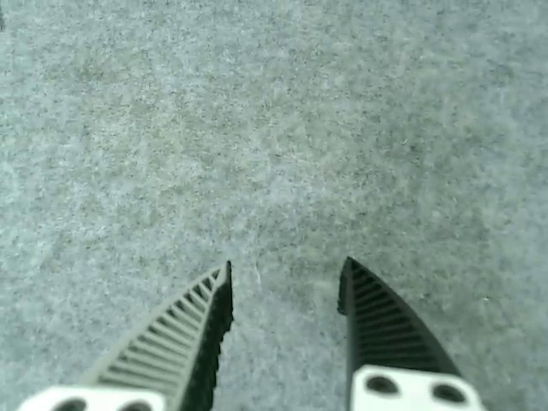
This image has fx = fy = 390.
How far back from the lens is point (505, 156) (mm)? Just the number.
196
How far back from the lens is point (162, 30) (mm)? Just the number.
220
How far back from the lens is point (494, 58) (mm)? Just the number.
211
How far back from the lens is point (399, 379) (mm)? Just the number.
75
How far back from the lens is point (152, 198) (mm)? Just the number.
193
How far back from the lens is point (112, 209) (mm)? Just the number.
192
